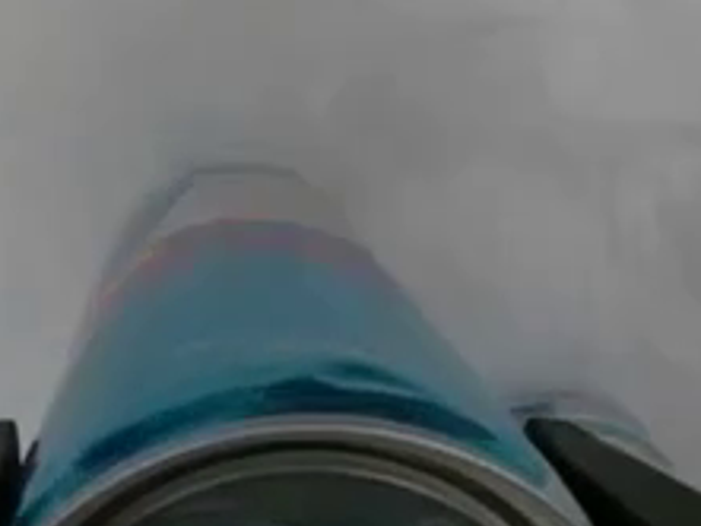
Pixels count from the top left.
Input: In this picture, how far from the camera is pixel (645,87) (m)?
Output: 0.220 m.
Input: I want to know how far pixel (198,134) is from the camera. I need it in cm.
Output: 21.7 cm.
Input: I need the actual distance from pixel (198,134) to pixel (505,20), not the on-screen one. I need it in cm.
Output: 6.6 cm.
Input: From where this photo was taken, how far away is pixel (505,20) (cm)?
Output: 21.4 cm.
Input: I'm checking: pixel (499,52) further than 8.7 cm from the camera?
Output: Yes.
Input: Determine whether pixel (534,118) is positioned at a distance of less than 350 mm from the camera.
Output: Yes.
